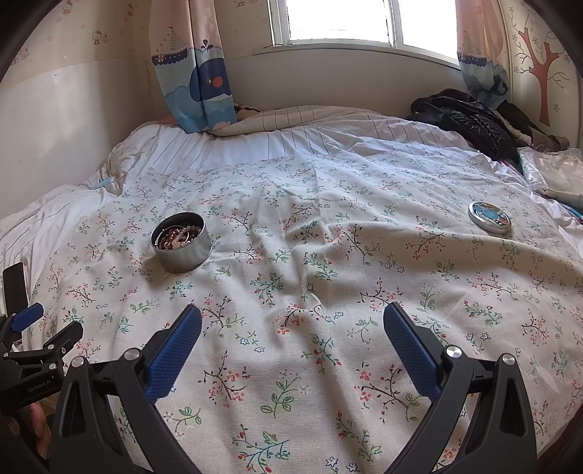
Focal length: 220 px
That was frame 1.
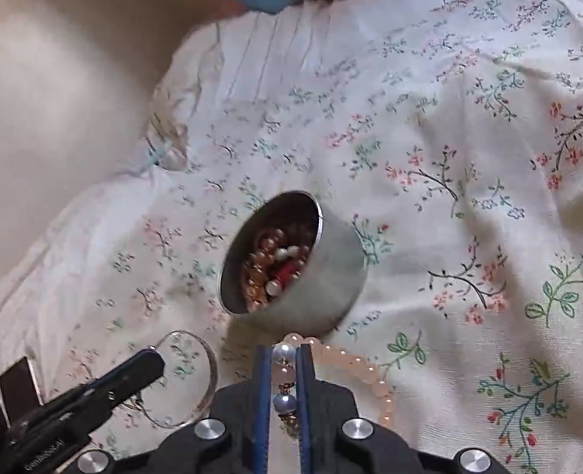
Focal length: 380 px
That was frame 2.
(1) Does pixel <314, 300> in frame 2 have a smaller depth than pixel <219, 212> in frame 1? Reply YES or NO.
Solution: YES
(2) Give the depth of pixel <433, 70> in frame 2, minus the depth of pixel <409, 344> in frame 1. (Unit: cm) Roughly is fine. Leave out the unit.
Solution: 24
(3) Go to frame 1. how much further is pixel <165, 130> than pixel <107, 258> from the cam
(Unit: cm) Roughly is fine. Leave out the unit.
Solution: 44
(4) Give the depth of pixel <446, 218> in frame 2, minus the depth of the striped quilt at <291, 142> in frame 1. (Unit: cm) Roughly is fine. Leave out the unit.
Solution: -50
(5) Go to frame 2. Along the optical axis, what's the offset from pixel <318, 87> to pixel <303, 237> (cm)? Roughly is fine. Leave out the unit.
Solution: -27
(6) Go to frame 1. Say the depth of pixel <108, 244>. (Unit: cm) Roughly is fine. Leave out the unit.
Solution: 37
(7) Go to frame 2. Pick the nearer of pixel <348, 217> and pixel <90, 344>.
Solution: pixel <348, 217>
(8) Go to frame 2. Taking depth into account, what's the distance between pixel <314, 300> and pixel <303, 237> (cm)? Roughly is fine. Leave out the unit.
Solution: 5
